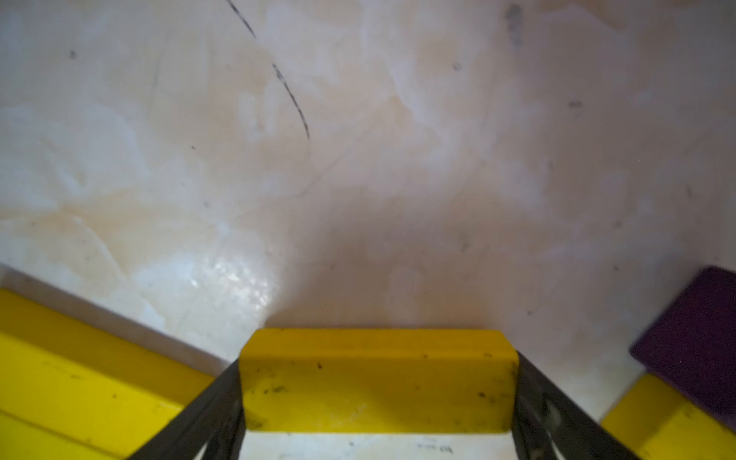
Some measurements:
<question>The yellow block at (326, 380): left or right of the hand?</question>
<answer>left</answer>
